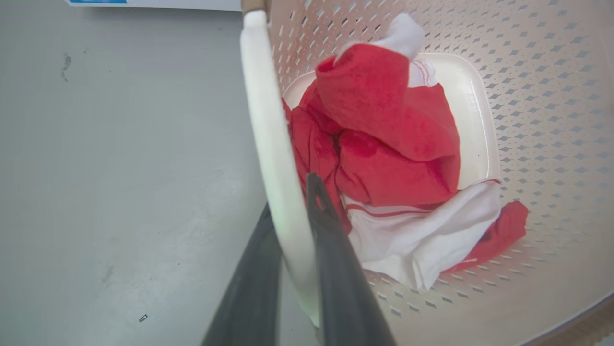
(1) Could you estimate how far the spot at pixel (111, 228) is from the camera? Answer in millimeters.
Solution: About 312mm from the camera.
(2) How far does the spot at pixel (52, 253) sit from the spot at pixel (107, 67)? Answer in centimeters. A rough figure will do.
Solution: About 28cm apart.
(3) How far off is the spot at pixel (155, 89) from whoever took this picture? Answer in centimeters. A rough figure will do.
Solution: Roughly 36cm from the viewpoint.
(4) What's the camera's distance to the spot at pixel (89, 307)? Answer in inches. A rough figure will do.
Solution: It's roughly 11in from the lens.
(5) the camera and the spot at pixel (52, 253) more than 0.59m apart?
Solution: no
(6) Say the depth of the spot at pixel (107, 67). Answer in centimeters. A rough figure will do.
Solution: It's about 35cm away.
